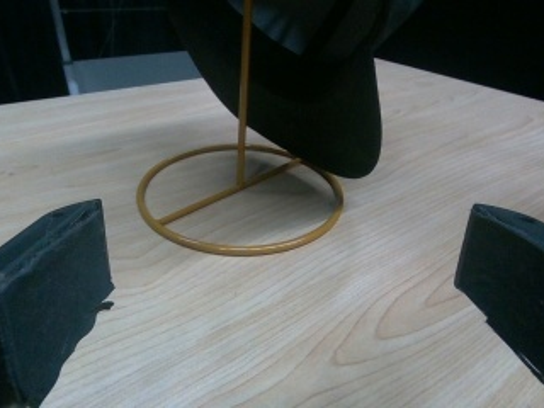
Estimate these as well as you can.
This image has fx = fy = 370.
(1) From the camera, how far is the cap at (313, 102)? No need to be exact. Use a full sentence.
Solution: Seen from the camera, the cap at (313, 102) lies at a depth of 227 millimeters.
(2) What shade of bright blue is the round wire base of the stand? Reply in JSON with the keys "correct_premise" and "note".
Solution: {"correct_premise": false, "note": "The round wire base is not blue; it is a golden yellow-brown."}
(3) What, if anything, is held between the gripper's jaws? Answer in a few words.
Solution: Nothing, the jaws are open
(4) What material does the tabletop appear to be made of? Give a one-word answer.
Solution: Wood
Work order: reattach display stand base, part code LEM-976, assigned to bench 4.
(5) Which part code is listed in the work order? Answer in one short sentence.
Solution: The part code listed is LEM-976.
